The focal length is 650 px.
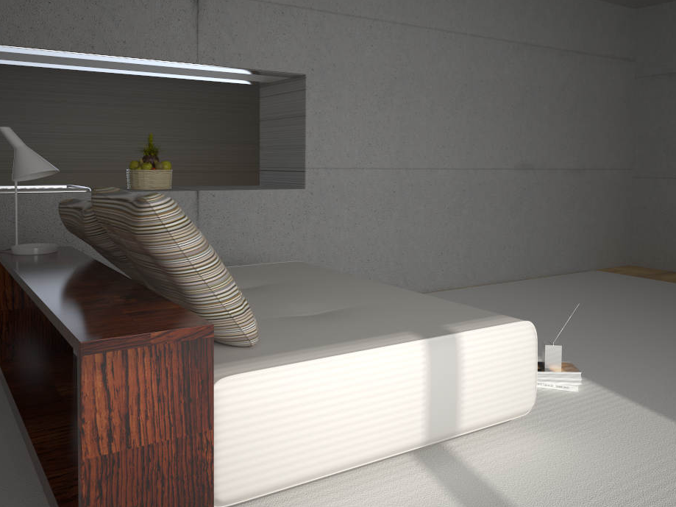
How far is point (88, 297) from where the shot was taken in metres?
2.48

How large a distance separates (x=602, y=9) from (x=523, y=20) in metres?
1.37

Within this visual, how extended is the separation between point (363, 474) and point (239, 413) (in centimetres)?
71

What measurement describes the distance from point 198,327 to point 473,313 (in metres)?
1.52

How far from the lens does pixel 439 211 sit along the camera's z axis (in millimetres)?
6255

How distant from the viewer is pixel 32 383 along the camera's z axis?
11.4ft

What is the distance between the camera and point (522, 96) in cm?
671

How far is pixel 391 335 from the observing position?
2.72 metres

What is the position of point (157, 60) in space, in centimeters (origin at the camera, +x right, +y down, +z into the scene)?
(-132, -140, 464)

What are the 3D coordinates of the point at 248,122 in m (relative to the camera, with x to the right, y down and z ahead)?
(-1.32, -1.92, 9.46)

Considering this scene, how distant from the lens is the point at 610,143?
760 cm

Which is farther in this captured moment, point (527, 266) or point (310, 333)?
point (527, 266)

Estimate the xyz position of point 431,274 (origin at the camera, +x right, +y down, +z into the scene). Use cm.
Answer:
(90, 20, 629)

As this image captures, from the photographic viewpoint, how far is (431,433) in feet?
8.88

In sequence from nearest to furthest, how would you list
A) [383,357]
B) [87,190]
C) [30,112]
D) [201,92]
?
[383,357]
[87,190]
[30,112]
[201,92]

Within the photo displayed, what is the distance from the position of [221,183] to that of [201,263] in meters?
7.17

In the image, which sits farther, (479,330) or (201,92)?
(201,92)

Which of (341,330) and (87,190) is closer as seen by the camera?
(341,330)

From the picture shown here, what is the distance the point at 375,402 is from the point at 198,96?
24.1ft

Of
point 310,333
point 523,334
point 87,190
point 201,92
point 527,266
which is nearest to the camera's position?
point 310,333

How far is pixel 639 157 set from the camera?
25.6 ft

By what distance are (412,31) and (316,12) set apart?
1027 millimetres

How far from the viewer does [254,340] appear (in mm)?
2512
